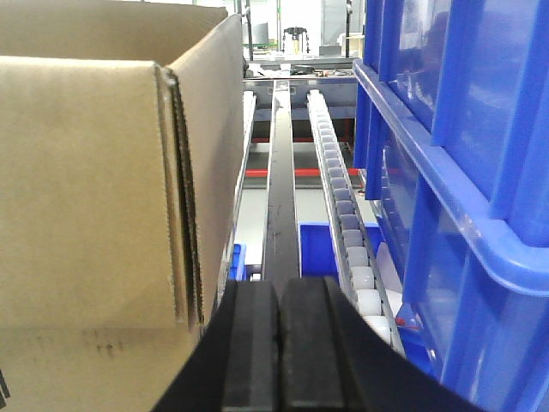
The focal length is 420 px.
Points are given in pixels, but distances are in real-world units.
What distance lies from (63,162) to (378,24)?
0.42 m

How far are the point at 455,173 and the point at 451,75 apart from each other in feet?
0.21

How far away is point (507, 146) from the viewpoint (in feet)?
0.65

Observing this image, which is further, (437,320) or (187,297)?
(437,320)

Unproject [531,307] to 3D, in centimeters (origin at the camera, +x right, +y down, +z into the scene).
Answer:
(12.9, 5.7, 21.3)

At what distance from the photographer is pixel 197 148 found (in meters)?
0.21

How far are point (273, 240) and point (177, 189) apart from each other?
297 millimetres

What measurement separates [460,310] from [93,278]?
0.669ft

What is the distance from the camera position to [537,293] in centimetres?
17.7

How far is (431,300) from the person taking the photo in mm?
330

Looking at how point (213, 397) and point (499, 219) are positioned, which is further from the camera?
point (499, 219)

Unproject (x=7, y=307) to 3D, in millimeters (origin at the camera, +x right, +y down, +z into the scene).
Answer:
(-123, 53, 196)

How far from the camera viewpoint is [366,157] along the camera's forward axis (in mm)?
570

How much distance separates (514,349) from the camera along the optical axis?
227mm

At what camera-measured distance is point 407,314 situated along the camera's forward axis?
1.252 feet

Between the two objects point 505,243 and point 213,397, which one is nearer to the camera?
point 213,397

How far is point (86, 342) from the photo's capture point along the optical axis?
222 millimetres
